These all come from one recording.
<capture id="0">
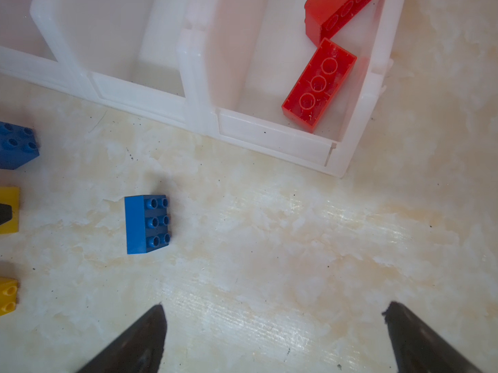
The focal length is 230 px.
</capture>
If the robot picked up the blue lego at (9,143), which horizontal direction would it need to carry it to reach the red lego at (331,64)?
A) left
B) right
B)
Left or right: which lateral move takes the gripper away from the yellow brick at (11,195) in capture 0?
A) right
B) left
A)
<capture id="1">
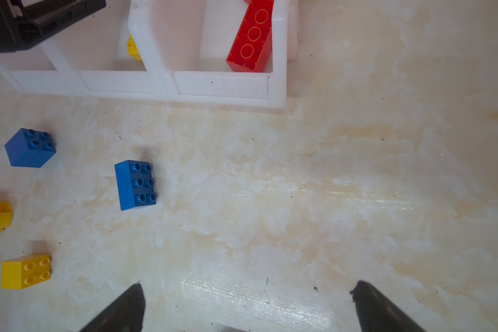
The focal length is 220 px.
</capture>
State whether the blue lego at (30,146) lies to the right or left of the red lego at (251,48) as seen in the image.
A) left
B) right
A)
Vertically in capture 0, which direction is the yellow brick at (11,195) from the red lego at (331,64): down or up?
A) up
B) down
B)
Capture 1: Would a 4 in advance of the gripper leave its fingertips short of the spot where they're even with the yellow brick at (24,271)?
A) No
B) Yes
B)
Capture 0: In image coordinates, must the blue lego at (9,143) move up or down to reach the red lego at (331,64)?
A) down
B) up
B)
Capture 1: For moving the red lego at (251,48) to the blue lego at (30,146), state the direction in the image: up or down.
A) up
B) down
B)
